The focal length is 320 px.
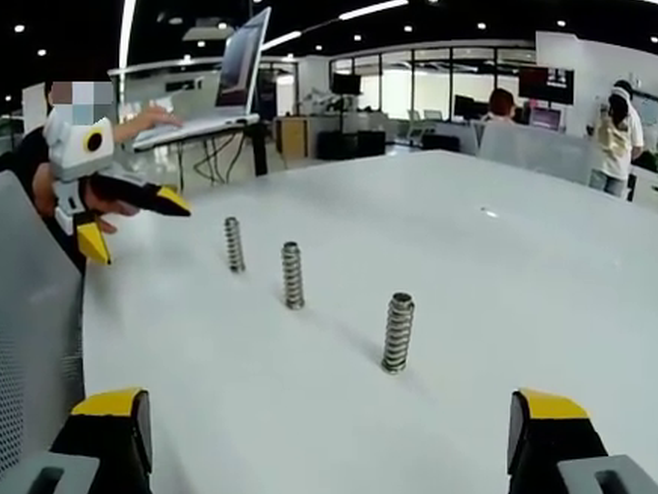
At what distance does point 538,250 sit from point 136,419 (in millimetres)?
467

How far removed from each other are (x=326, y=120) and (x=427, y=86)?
1.958 metres

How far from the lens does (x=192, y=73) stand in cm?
484.7

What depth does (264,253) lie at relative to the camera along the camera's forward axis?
38.4 centimetres

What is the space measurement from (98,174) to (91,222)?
3.63 inches

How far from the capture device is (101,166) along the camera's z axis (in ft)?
0.986

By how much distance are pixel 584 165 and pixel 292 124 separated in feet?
16.563

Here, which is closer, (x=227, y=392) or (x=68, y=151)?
(x=227, y=392)

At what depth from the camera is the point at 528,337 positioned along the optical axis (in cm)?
22.4

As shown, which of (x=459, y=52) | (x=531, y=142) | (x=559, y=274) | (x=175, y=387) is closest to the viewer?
(x=175, y=387)

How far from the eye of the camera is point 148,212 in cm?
56.6

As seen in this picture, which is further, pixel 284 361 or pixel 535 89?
pixel 535 89

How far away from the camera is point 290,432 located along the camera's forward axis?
162 millimetres

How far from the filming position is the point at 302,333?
0.810 ft

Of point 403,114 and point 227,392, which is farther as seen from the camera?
point 403,114

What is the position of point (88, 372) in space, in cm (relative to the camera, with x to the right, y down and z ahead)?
(-19.5, 10.0, 19.0)

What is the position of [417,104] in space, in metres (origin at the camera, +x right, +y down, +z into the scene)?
(1.615, -2.589, 5.287)

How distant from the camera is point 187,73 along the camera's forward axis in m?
4.822

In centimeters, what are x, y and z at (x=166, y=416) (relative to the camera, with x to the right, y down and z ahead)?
(-10.3, 10.8, 16.5)

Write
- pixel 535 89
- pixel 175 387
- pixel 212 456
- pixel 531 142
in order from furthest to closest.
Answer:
pixel 535 89 > pixel 531 142 > pixel 175 387 > pixel 212 456

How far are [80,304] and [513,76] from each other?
18.960 feet

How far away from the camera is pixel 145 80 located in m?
4.593

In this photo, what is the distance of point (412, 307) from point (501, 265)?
222mm
